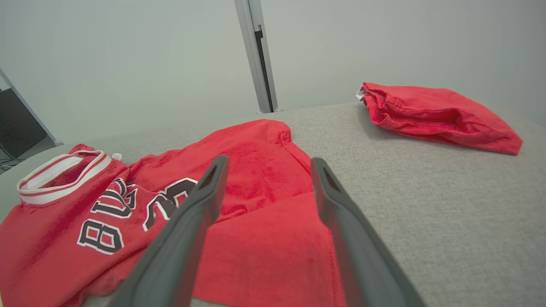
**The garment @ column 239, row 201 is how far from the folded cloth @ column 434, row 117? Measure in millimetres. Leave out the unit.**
241

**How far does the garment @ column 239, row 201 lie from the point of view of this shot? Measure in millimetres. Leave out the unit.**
205

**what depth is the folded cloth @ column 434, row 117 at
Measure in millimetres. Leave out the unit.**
236

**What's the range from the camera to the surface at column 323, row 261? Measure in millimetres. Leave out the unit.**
135

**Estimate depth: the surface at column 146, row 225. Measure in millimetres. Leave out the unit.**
187

